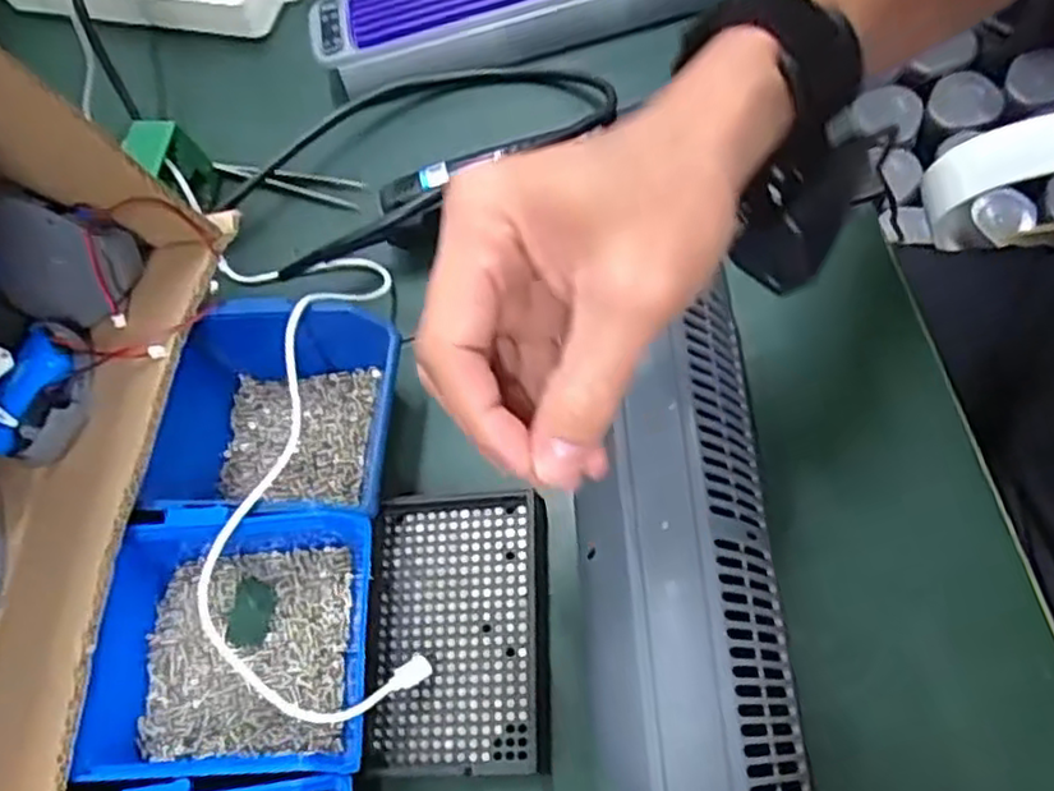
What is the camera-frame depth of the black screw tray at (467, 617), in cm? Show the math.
Opposite edges: (456, 497), (456, 774)
Real span parallel to the image plane: about 13.5 cm
Span in pixels = 774 - 497 = 277 px
Focal length: about 830 px
Depth = focal length * real span / span in pixels = 830 * 13.5 / 277 = 40.5 cm
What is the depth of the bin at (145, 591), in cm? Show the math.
Opposite edges: (95, 643), (366, 643)
Real span parallel to the image plane: about 13.0 cm
Span in pixels = 366 - 95 = 271 px
Depth = focal length * real span / span in pixels = 830 * 13.0 / 271 = 39.8 cm
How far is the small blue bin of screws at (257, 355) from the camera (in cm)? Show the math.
Opposite edges: (165, 404), (393, 404)
Real span parallel to the image plane: about 12.1 cm
Span in pixels = 393 - 165 = 228 px
Depth = focal length * real span / span in pixels = 830 * 12.1 / 228 = 44.0 cm
